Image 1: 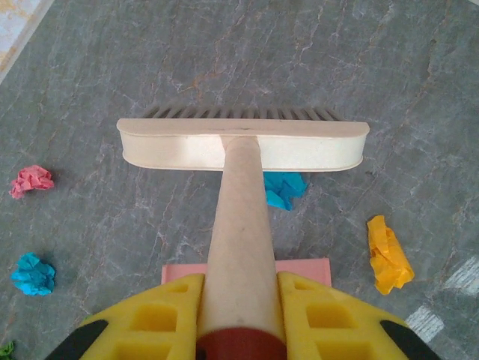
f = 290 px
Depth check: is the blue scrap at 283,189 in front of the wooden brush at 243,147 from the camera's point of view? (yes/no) No
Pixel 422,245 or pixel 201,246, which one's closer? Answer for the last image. Pixel 422,245
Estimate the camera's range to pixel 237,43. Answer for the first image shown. 0.317 m
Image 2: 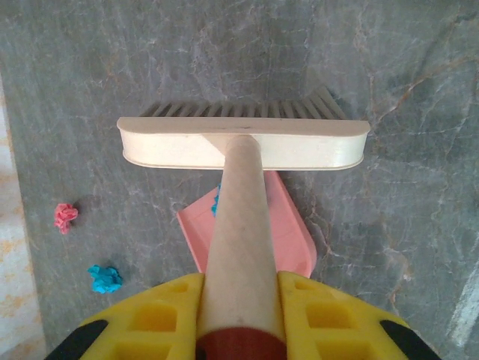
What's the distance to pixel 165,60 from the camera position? 0.310 m
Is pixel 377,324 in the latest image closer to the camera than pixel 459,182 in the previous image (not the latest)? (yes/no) Yes
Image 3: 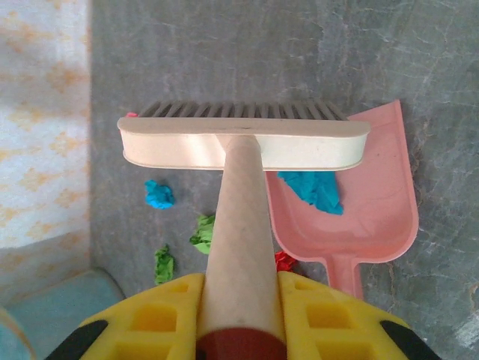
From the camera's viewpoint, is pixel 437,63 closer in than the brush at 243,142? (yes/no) No
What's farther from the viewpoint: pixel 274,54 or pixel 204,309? Pixel 274,54
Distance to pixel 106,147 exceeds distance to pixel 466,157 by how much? 0.350 m
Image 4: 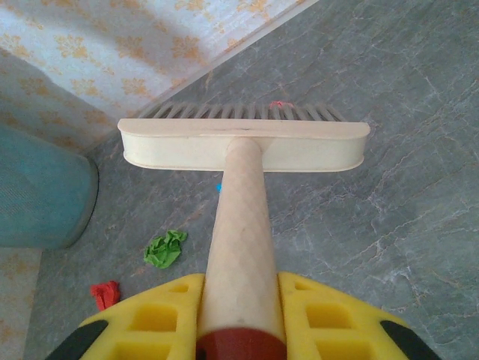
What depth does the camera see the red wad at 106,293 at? 0.462 m
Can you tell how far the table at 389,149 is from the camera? 0.295 m
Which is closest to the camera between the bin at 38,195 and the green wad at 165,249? The green wad
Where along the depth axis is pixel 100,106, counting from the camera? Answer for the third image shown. 0.542 m
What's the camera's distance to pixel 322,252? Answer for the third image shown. 0.293 m
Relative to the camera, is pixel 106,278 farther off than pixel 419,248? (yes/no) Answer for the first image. Yes
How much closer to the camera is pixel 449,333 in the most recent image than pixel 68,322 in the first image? 0.127 m
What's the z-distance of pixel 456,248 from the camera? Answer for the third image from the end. 0.224 m
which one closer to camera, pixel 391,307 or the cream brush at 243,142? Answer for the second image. The cream brush at 243,142
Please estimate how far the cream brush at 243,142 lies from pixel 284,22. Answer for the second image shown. 0.142 m
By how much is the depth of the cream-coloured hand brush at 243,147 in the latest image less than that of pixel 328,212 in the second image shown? 0.110 m
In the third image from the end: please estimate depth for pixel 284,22 0.242 m
